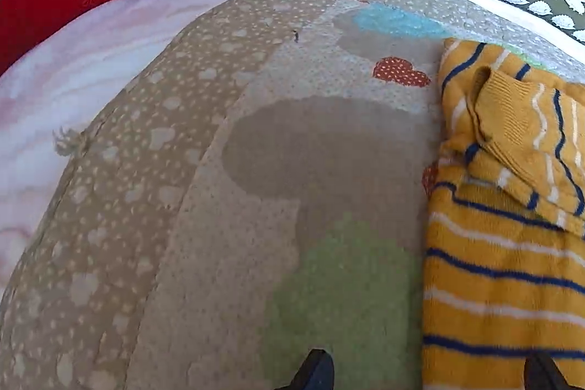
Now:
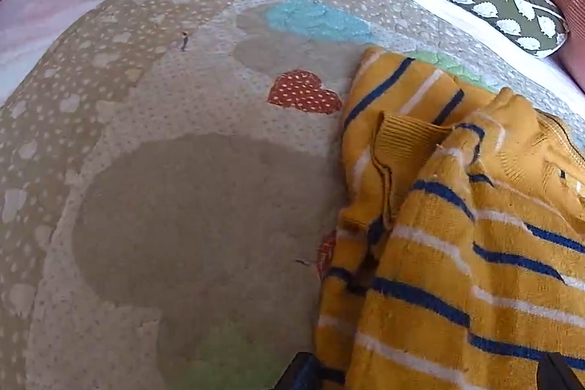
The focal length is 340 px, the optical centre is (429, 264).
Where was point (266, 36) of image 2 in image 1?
[360, 33]
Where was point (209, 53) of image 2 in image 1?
[318, 44]
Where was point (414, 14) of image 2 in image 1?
[478, 14]
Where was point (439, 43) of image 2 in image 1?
[502, 37]
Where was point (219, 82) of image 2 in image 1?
[331, 64]
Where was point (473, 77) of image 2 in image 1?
[535, 63]
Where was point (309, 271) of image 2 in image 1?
[417, 187]
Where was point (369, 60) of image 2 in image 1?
[449, 48]
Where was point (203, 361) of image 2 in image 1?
[331, 238]
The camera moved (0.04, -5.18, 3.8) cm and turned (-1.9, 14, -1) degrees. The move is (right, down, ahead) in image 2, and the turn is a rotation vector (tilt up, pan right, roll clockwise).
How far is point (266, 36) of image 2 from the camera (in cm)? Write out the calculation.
Match in image 1: (360, 33)
Lens distortion: too large to triangulate
Depth by eye: about 17.0 cm
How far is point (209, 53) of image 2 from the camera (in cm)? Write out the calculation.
Match in image 1: (318, 44)
Lens distortion: too large to triangulate
Depth by eye: about 14.1 cm
